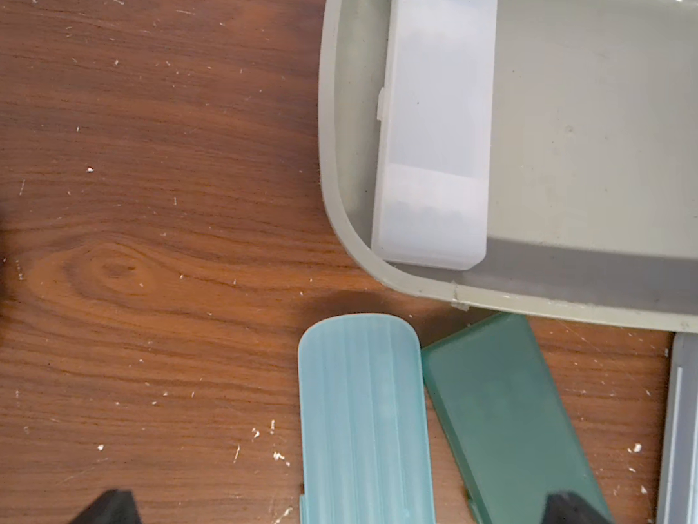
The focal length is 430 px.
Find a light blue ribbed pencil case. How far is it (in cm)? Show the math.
Pixel: (367, 503)
Edge pixels: (303, 470), (429, 459)
Size in the image = sqrt((429 - 303)**2 + (470 - 459)**2) = 126 px
Actual size ~ 7.4 cm
Depth = focal length * actual size / size in the image = 430 * 7.4 / 126 = 25.3 cm
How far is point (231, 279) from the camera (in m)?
0.277
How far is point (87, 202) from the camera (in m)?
0.276
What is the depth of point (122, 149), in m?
0.284
